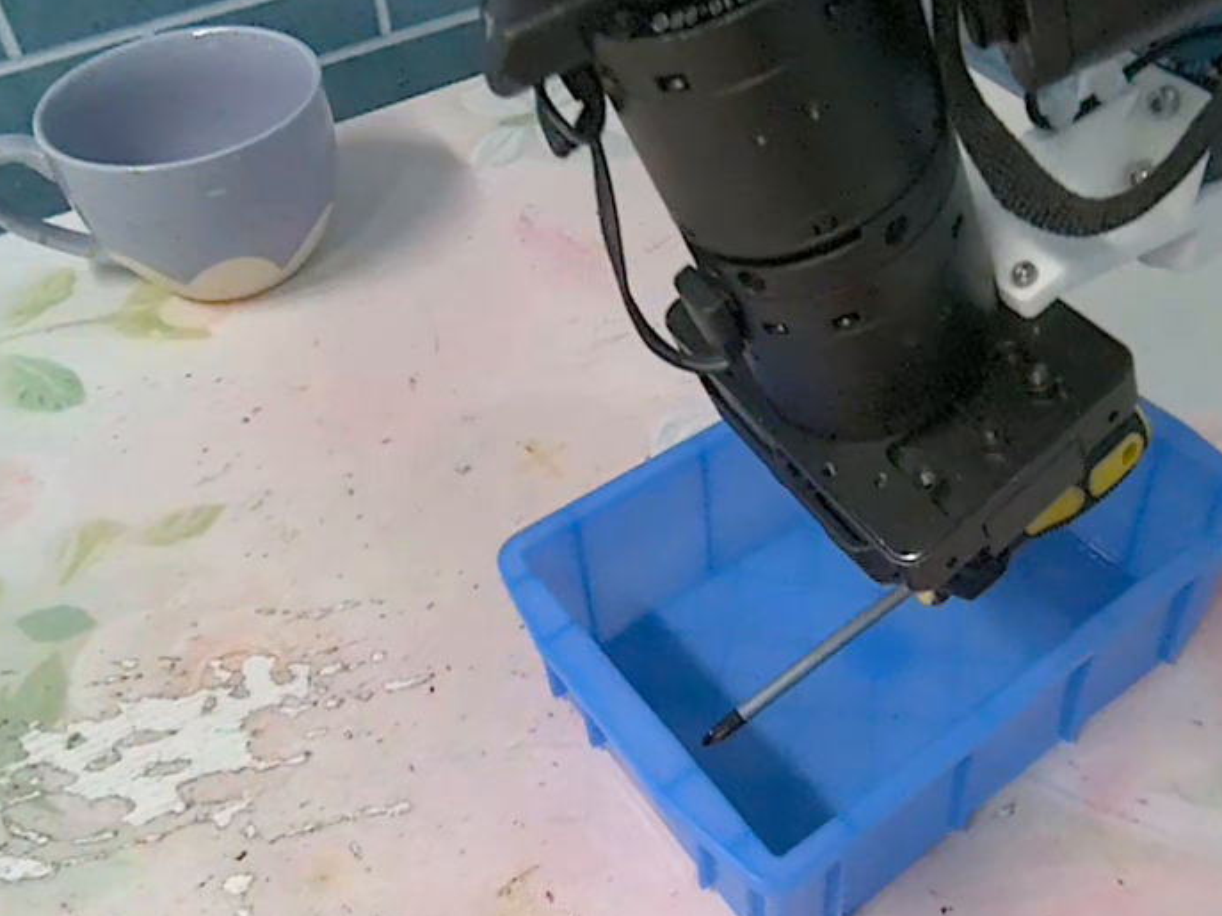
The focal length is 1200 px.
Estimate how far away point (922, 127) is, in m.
0.209
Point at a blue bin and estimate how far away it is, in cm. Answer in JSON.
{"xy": [678, 584], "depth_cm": 41.7}
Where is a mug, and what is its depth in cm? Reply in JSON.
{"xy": [226, 169], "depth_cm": 48.8}
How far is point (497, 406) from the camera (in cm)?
49.7
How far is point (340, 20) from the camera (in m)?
0.694
